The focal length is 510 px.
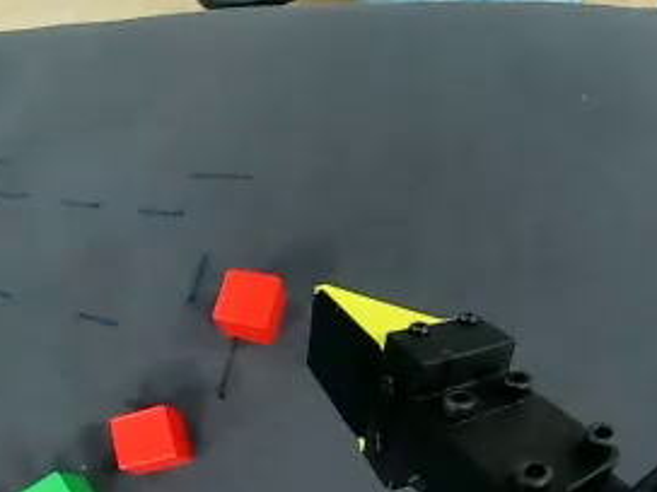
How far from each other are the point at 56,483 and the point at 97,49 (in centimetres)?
39.1

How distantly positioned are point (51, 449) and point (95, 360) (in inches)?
2.52

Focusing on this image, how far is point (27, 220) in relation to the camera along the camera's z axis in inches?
13.28

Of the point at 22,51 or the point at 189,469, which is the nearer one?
the point at 189,469

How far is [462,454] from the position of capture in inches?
2.54

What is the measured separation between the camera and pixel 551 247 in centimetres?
29.3

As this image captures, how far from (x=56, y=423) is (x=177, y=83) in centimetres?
28.0

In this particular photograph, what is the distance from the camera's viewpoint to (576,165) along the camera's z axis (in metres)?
0.316

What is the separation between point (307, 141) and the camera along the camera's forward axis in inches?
13.71

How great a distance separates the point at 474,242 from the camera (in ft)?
0.990

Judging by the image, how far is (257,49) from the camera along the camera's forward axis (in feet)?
1.307

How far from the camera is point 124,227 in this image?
32.9 centimetres

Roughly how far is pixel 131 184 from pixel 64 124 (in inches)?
4.19

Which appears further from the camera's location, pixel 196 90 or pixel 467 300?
pixel 196 90

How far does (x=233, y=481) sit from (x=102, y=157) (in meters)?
0.259

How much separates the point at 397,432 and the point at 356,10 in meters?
0.398

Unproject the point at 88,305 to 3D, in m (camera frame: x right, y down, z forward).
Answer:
(-0.149, 0.043, 0.302)

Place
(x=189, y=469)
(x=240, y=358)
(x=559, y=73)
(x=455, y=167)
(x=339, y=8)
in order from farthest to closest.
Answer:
(x=339, y=8) > (x=559, y=73) > (x=455, y=167) > (x=240, y=358) > (x=189, y=469)

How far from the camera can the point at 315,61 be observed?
1.262 feet

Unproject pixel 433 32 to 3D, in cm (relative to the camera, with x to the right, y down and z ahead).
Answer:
(9.4, -16.2, 38.5)

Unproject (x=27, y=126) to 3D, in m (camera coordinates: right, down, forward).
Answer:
(-0.263, -0.100, 0.385)

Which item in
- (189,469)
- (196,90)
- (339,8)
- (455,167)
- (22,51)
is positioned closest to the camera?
(189,469)
